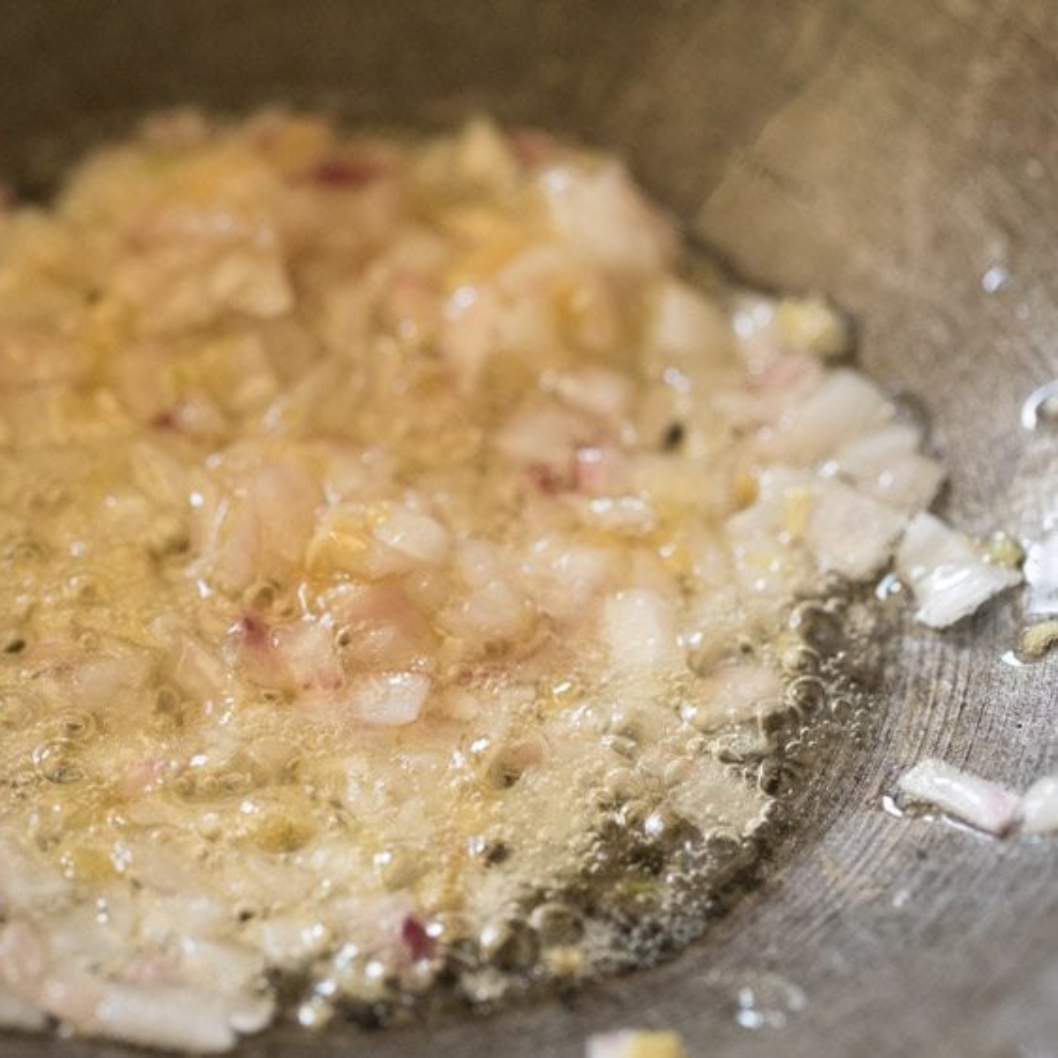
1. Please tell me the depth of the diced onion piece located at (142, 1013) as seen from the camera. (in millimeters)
171 millimetres
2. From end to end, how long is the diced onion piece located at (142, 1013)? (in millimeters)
15 millimetres
